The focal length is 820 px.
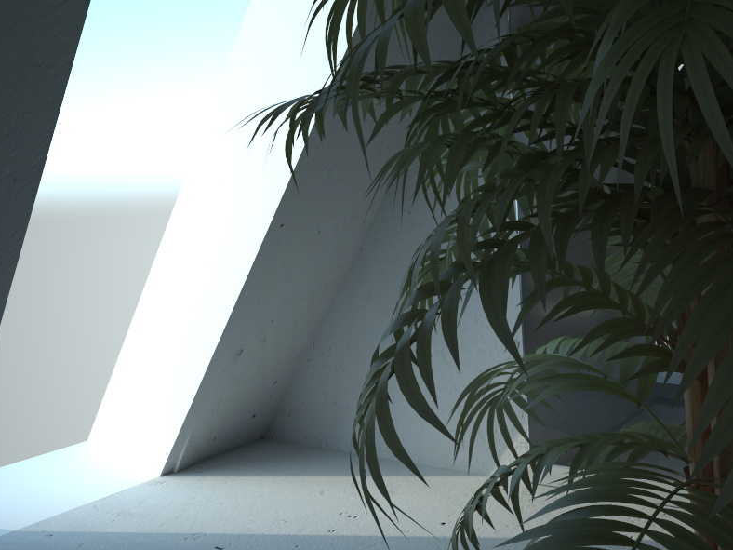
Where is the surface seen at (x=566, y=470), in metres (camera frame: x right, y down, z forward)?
(0.52, 0.51, 2.13)

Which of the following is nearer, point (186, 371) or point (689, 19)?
point (689, 19)

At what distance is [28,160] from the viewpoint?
147 centimetres

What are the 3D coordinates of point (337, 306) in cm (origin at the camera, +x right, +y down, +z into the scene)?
(-9, 10, 257)

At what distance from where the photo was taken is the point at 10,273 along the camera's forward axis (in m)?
1.60

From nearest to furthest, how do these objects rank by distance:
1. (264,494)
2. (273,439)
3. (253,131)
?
1. (253,131)
2. (264,494)
3. (273,439)

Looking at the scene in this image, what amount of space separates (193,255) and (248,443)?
804 mm

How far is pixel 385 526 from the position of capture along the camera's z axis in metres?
1.99

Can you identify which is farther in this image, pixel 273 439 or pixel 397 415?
pixel 273 439

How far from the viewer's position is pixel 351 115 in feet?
6.73

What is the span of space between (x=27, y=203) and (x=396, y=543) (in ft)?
3.53

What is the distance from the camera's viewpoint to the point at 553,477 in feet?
7.09

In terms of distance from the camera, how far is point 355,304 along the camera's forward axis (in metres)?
2.52

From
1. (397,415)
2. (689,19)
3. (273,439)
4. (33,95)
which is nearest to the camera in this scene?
(689,19)

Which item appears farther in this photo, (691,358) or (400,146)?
(400,146)

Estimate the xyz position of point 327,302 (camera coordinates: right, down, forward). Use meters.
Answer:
(-0.12, 0.09, 2.57)

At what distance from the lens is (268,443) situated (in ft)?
9.09

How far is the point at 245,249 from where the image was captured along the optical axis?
2.16 meters

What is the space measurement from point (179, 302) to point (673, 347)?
1.78 metres

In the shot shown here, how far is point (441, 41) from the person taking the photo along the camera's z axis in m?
2.12

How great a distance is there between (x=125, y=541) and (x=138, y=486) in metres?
0.42

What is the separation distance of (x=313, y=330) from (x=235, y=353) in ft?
1.08

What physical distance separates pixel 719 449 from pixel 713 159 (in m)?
0.29
